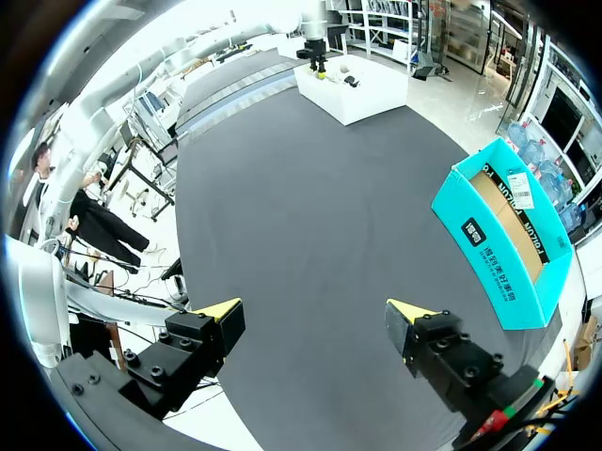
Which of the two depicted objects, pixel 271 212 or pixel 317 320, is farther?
pixel 271 212

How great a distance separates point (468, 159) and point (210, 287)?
0.69m

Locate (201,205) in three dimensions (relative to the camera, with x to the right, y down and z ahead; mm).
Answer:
(-376, -85, 575)

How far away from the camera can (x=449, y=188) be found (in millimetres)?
342

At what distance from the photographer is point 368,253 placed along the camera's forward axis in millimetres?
424

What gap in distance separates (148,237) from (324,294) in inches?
89.75

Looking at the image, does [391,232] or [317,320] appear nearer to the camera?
[317,320]

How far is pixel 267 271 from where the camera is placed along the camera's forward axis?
0.45 metres

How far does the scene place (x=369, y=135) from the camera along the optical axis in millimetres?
570

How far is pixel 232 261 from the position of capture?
472 millimetres

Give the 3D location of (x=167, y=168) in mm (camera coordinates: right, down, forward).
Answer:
(-1496, -635, 1525)

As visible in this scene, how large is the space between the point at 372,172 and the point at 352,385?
527 mm

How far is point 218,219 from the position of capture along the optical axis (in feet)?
1.76

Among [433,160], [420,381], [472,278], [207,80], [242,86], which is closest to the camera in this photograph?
[420,381]

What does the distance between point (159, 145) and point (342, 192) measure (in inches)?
88.71

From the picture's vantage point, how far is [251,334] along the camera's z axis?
39.1 cm

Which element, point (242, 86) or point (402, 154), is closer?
point (402, 154)

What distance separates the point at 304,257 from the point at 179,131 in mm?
1262

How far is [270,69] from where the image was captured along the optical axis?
1.03 metres

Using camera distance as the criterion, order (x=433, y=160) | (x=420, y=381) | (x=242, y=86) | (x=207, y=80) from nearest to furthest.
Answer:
(x=420, y=381), (x=433, y=160), (x=242, y=86), (x=207, y=80)

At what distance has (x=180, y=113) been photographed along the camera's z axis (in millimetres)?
1073

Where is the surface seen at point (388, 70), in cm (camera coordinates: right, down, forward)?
(27.7, -60.1, 52.0)

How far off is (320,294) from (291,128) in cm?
57.5
